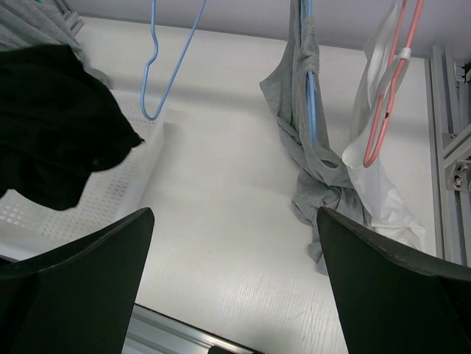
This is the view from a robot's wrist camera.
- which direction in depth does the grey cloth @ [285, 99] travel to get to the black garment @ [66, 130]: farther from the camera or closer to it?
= closer
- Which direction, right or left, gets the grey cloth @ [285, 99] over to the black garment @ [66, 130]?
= left
